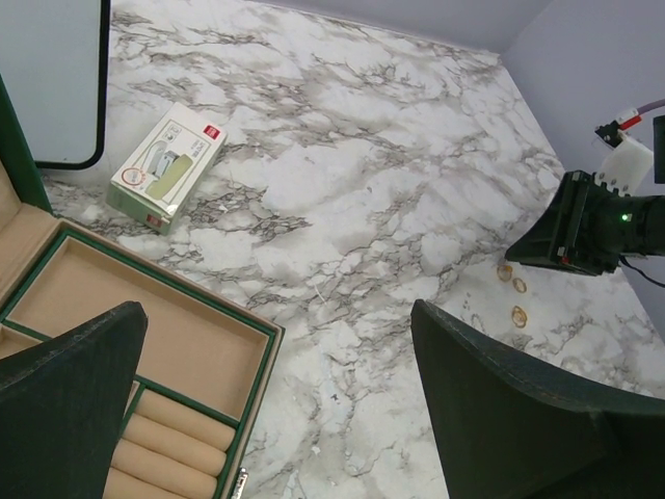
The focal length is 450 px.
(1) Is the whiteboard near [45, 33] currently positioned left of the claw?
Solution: Yes
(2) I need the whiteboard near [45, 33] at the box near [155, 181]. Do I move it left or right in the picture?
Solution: Right
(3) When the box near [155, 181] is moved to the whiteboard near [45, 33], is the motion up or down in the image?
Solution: Up
